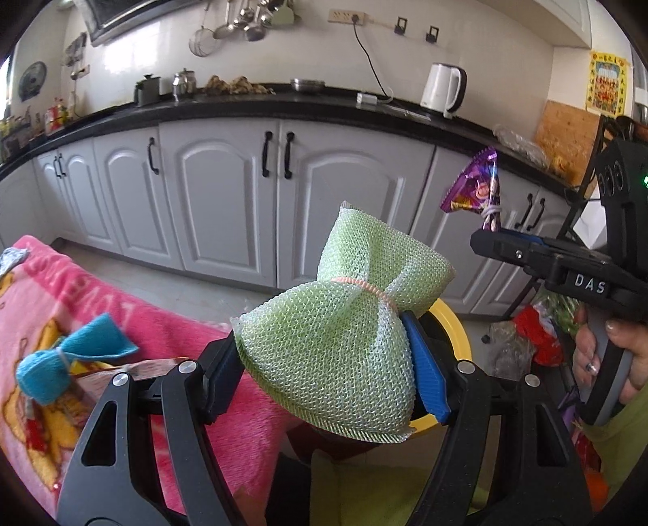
Q: Quick one: depth of the bin located at (x=458, y=328)? In inches, please. Round it.
A: About 13 in.
Q: Quick one: depth of the point at (x=228, y=73)? In inches, please. Round it.
A: About 34 in.
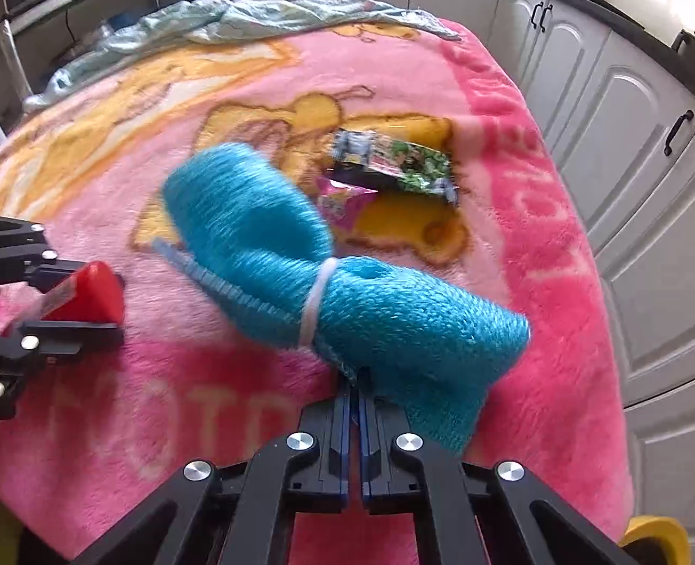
Q: Quick one: depth of the green wrapper located at (x=398, y=161)? In inches, please. Round it.
A: About 7 in.
Q: Quick one: depth of the pink wrapper located at (x=348, y=201)? In inches, please. Round it.
A: About 6 in.
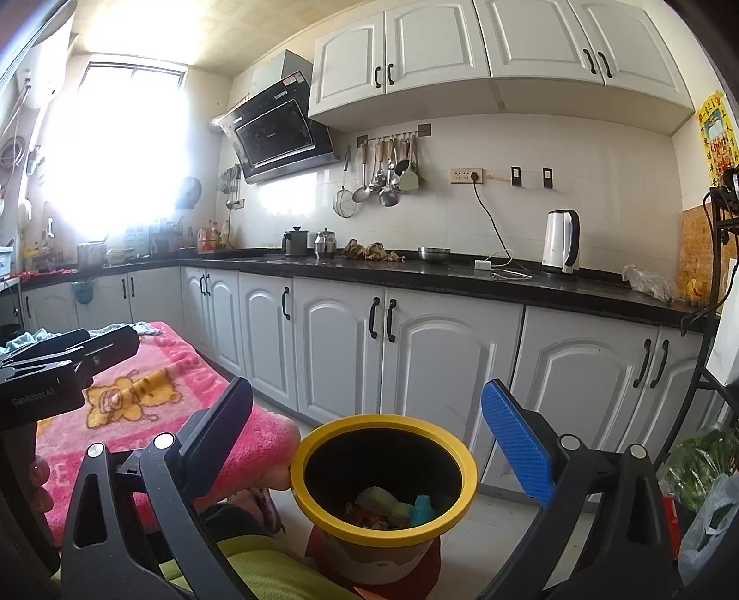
Q: Quick one: depth of the small round trash bin located at (x=383, y=480)? In inches, please. Round it.
A: About 19 in.
Q: Quick one: depth of the point at (x=574, y=407)? In inches, please. Round it.
A: About 22 in.
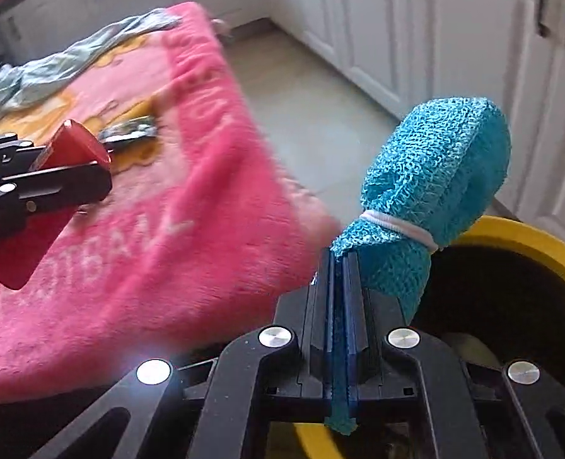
Q: Quick one: depth of the light blue cloth located at (x=45, y=73)? In inches, please. Round it.
A: About 25 in.
Q: Quick one: depth of the point at (x=256, y=146)? In inches, please. Round it.
A: About 15 in.
